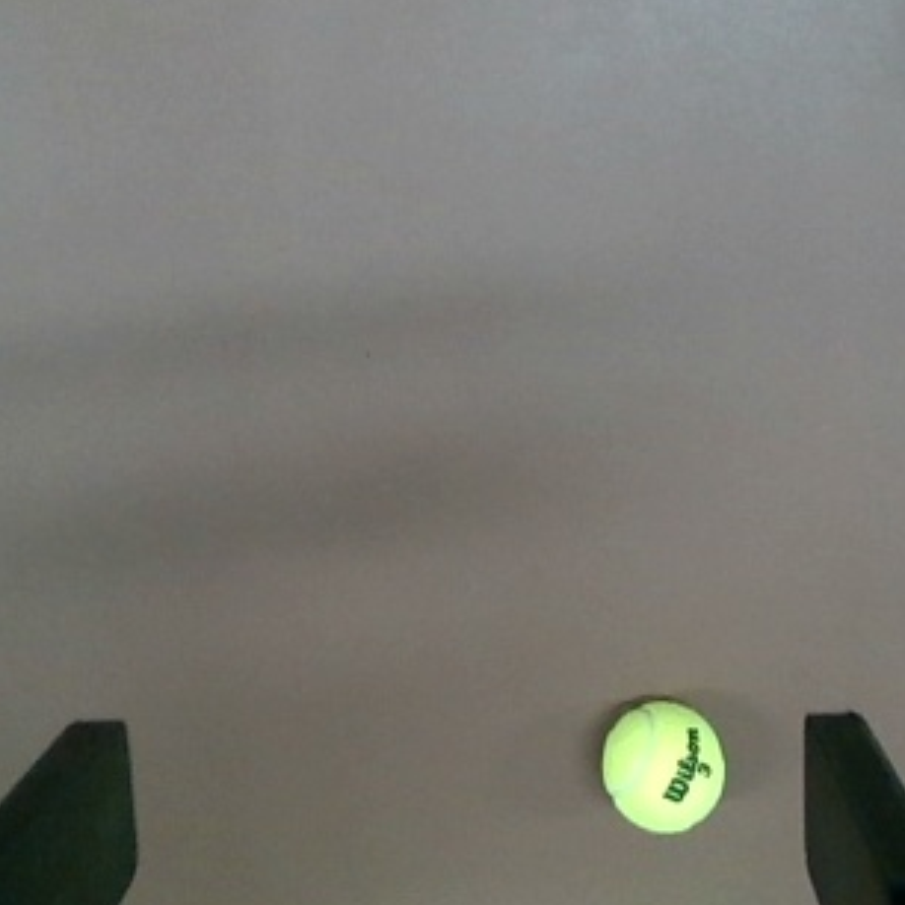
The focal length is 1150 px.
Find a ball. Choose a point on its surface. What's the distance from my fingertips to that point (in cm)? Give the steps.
Where the fingertips would meet: at (469, 732), depth ≈ 16.4 cm
Ball: at (663, 764), depth ≈ 61.1 cm
Forward = object depth - fingertip depth = 61.1 - 16.4 = 44.7 cm
Right of the fingertips ≈ 7.5 cm
Down from the fingertips ≈ 18.1 cm
Distance = √(forward² + right² + down²) = √(44.7² + 7.5² + 18.1²) = 48.8 cm
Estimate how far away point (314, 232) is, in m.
0.623
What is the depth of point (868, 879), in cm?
12.0
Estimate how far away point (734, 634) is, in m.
0.659
